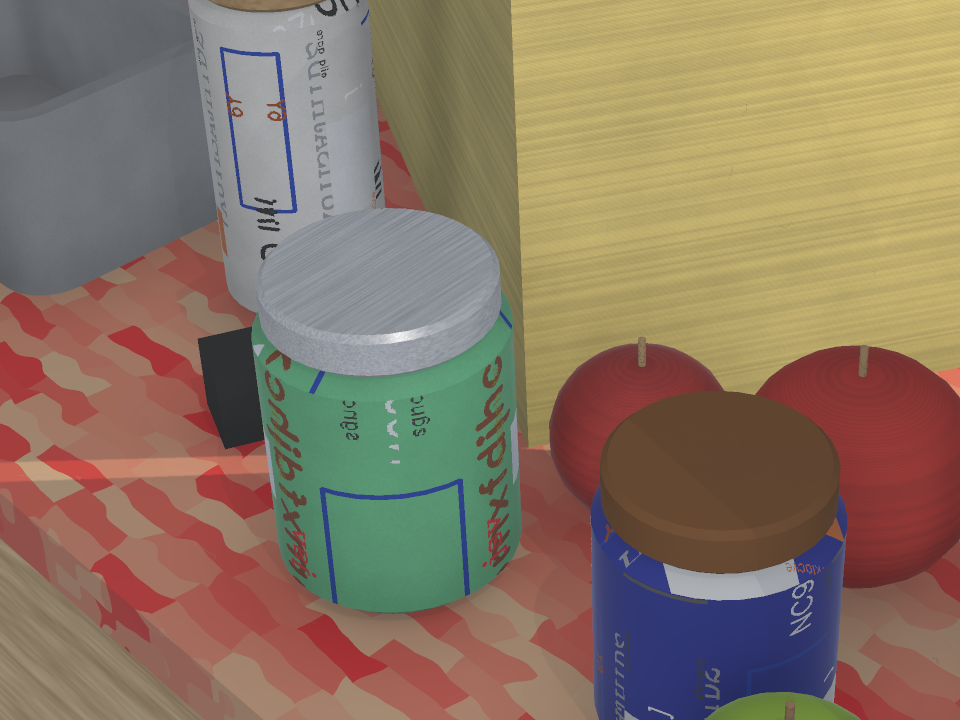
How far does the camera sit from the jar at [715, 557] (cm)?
54.9 cm
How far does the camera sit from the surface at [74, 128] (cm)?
79.7 cm
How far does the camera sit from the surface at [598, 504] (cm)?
58.4 cm
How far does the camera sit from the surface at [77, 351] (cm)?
79.4 cm
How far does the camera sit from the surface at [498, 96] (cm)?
67.7 cm
